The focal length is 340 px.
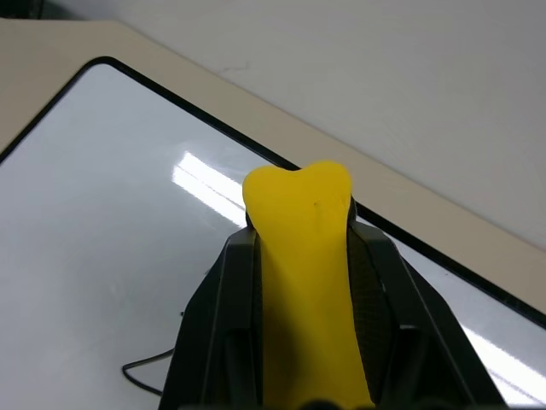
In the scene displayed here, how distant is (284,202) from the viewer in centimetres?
9.3

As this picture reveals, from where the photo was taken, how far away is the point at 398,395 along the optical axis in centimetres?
6.6

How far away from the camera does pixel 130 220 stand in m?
0.142

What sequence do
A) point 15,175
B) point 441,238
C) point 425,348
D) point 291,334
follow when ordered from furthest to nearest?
point 15,175
point 441,238
point 291,334
point 425,348

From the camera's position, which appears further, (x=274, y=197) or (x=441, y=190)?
(x=441, y=190)

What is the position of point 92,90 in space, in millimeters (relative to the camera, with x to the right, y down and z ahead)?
(-86, -56, 163)

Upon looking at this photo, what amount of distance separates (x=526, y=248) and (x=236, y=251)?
109mm

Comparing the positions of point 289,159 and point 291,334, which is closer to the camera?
point 291,334

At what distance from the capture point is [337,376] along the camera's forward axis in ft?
0.281

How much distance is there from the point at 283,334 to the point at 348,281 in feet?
0.072

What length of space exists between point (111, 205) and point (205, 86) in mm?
70

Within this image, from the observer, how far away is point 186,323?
6.5 cm

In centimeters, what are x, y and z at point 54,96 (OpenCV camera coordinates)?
(-10.7, -5.4, 16.6)

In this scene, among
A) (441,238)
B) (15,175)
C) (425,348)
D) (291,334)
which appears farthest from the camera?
(15,175)

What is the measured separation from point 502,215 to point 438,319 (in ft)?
0.284

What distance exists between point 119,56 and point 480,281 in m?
0.189

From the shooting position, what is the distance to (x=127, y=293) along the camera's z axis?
0.434ft

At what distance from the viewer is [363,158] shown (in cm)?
14.1

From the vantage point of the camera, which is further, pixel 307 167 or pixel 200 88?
pixel 200 88

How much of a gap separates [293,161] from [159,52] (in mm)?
92

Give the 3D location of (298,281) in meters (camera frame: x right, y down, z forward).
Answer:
(0.008, 0.020, 0.090)

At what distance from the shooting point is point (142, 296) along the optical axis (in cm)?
13.1

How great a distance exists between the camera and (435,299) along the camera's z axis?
6.7cm
